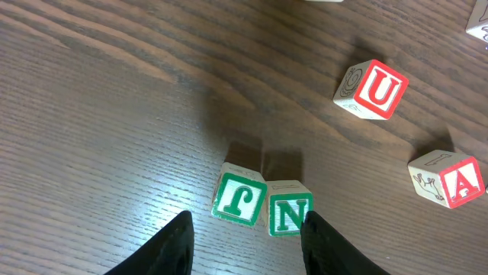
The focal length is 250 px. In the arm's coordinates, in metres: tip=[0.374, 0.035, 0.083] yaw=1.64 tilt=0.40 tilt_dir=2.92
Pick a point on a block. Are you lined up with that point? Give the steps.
Block: pixel (371, 88)
Spot straight below the gripper: (231, 184)
Error right in the image ~ 0.090 m
Error up in the image ~ 0.062 m
Image right, in the arm's axes = (cos(yaw), sin(yaw)) = (cos(1.64), sin(1.64)) = (-0.069, 0.998)
Image up, in the arm's axes = (-sin(yaw), cos(yaw)) = (-0.998, -0.069)
Move = error right * image right + error up * image up = 0.090 * (-0.069, 0.998) + 0.062 * (-0.998, -0.069) = (-0.068, 0.086) m
Target = tip + move = (0.374, 0.035) + (-0.068, 0.086) = (0.306, 0.121) m
Length of the move = sqrt((-0.068)**2 + 0.086**2) = 0.110 m
Lined up (within 0.02 m)? 0.110 >= 0.02, so no
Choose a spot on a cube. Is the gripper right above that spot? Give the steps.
Cube: pixel (239, 193)
Spot straight below the gripper: (231, 184)
Error right in the image ~ 0.006 m
Error up in the image ~ -0.006 m
Image right, in the arm's axes = (cos(yaw), sin(yaw)) = (cos(1.64), sin(1.64)) = (-0.069, 0.998)
Image up, in the arm's axes = (-sin(yaw), cos(yaw)) = (-0.998, -0.069)
Move = error right * image right + error up * image up = 0.006 * (-0.069, 0.998) + (-0.006) * (-0.998, -0.069) = (0.006, 0.006) m
Target = tip + move = (0.374, 0.035) + (0.006, 0.006) = (0.380, 0.041) m
Length of the move = sqrt(0.006**2 + 0.006**2) = 0.008 m
Lined up (within 0.02 m)? 0.008 < 0.02, so yes
